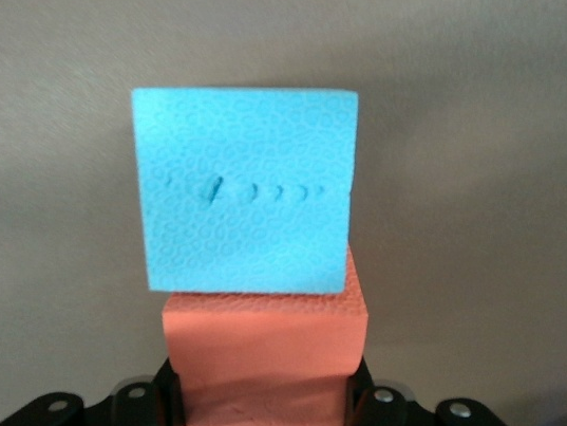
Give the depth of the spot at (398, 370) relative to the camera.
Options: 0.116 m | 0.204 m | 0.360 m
0.204 m
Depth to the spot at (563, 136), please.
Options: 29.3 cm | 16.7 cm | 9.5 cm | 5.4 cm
16.7 cm
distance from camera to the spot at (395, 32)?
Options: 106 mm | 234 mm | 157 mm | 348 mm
157 mm
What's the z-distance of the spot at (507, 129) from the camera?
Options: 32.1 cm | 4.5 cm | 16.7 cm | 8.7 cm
16.7 cm
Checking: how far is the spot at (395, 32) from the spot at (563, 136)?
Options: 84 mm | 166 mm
84 mm
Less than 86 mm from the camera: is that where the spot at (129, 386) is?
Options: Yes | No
No
